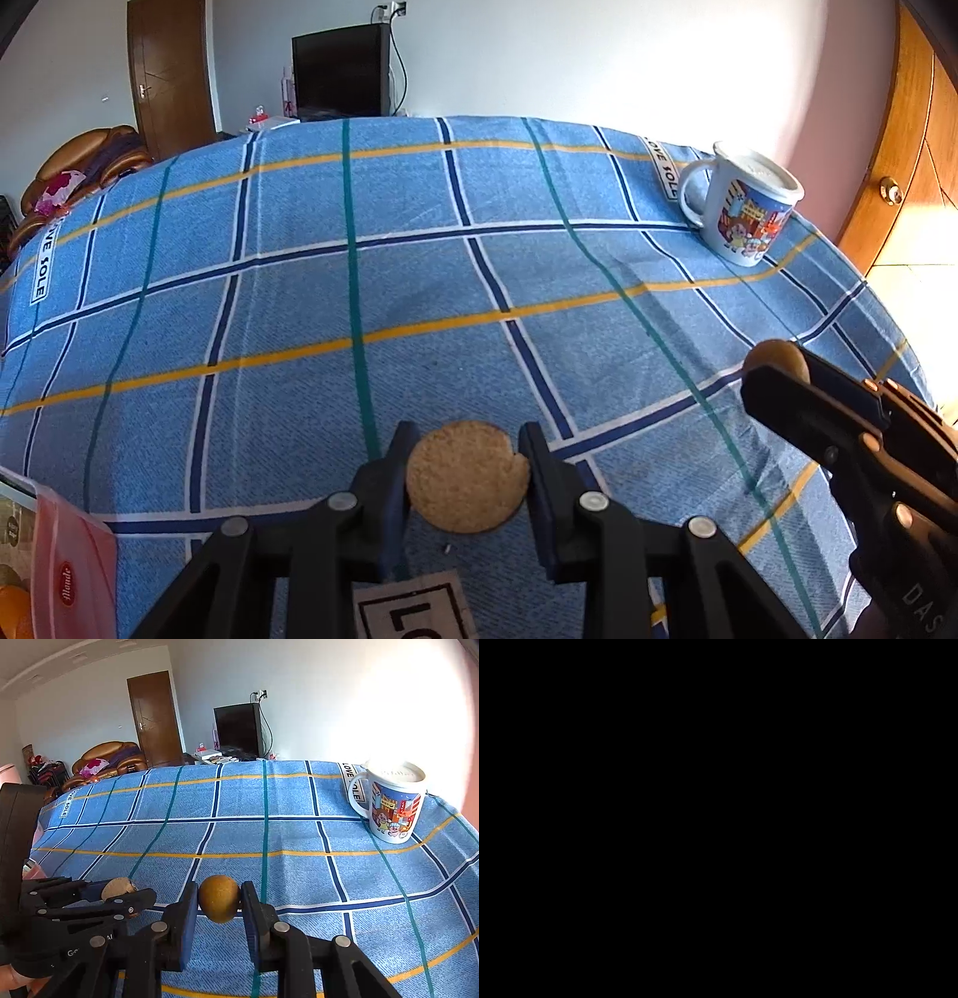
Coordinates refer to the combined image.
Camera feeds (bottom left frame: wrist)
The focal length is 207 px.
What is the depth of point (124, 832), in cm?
32.1
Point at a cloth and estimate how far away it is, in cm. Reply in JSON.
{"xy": [282, 838], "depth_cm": 25.3}
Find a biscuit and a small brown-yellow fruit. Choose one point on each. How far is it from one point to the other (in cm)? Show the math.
Biscuit: at (116, 887), depth: about 16.7 cm
Small brown-yellow fruit: at (220, 898), depth: about 10.8 cm
Difference in the image plane: about 9.4 cm
Depth difference = 16.7 - 10.8 = 5.9 cm
Total distance = sqrt(difference in the image plane^2 + depth difference^2) = sqrt(9.4^2 + 5.9^2) = 11.1 cm
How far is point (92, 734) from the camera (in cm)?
318.6
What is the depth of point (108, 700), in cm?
300.1
